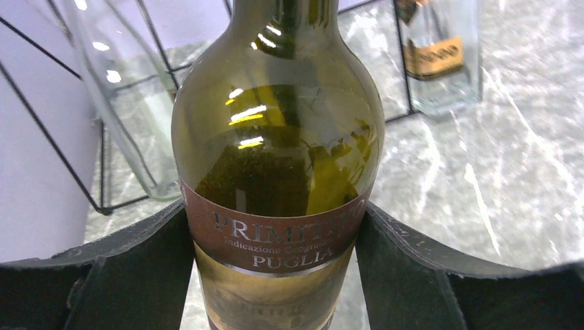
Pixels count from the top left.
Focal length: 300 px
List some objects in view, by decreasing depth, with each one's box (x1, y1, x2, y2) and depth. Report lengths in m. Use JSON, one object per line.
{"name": "clear glass bottle", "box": [63, 0, 180, 201], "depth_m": 0.320}
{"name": "clear glass bottle", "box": [395, 0, 482, 116], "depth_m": 0.295}

